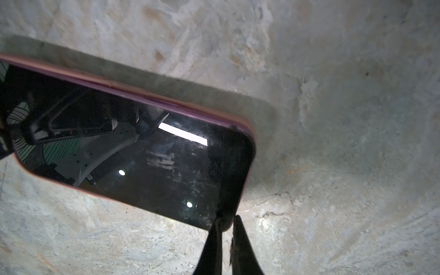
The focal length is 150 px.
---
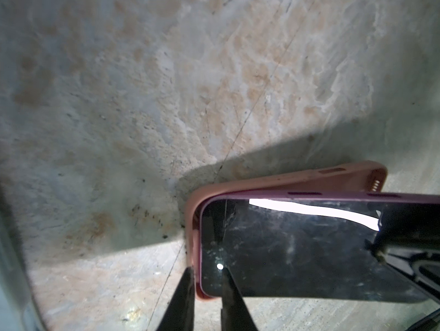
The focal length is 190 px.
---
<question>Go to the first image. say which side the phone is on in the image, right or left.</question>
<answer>left</answer>
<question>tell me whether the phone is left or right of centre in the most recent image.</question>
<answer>right</answer>
